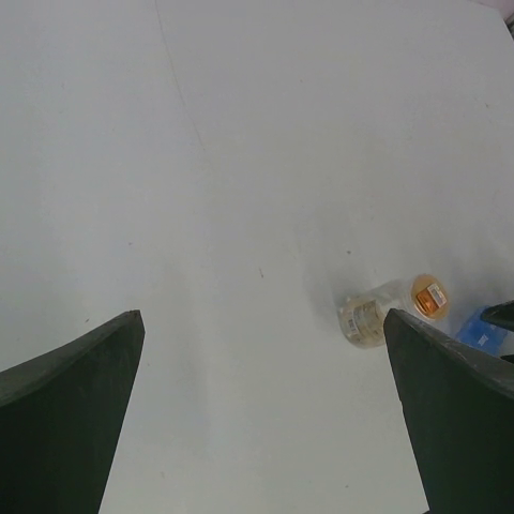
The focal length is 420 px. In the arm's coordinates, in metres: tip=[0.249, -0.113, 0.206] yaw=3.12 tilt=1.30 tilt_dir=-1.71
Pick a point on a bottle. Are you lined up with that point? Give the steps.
Bottle: pixel (421, 295)
Going straight down, the gripper lands at: (165, 376)
Offset right in the image ~ 0.178 m
Offset up in the image ~ 0.058 m
Image right, in the arm's axes = (cos(yaw), sin(yaw)) = (cos(3.12), sin(3.12)) = (-1.000, 0.022)
Image up, in the arm's axes = (-sin(yaw), cos(yaw)) = (-0.022, -1.000)
Move = offset right * image right + offset up * image up = 0.178 * (-1.000, 0.022) + 0.058 * (-0.022, -1.000) = (-0.179, -0.054) m
Goal = tip + move = (0.249, -0.113) + (-0.179, -0.054) = (0.070, -0.167) m
Length of the move = sqrt((-0.179)**2 + (-0.054)**2) = 0.187 m
Lined up (within 0.02 m)? 0.187 >= 0.02, so no
